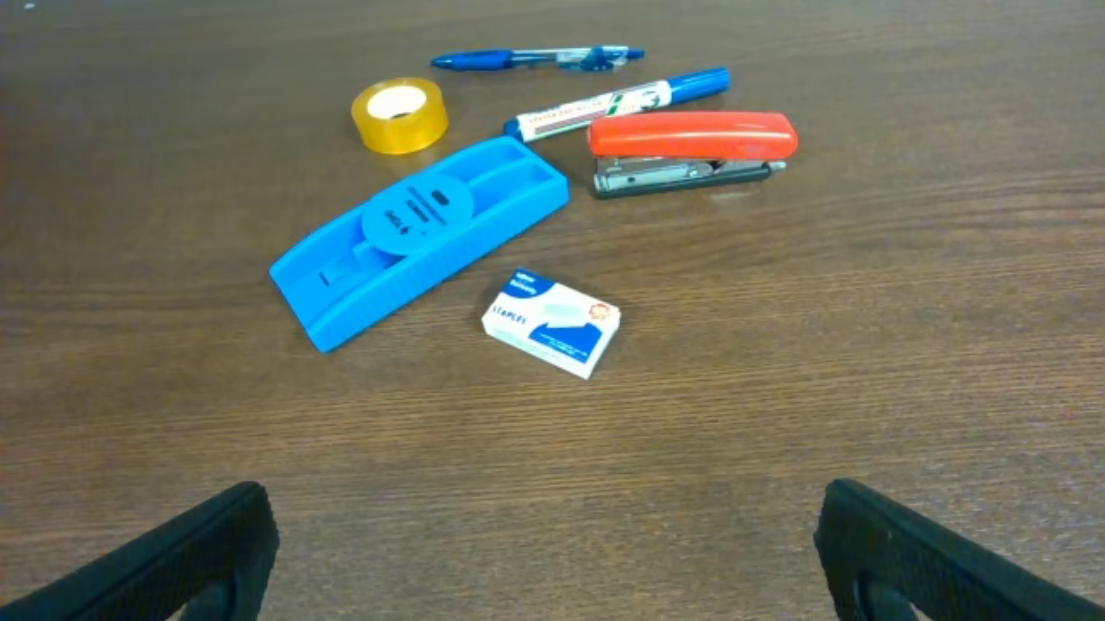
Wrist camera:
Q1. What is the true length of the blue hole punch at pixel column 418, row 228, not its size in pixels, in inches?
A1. 5.5 in.

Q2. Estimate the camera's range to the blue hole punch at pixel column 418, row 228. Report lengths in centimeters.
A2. 25.9 cm.

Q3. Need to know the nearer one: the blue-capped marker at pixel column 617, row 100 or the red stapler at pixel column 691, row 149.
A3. The red stapler.

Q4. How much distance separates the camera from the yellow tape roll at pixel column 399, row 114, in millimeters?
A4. 338 mm.

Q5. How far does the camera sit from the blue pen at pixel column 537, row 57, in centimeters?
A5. 37.4 cm.

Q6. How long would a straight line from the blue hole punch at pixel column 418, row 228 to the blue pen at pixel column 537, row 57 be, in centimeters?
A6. 18.3 cm.

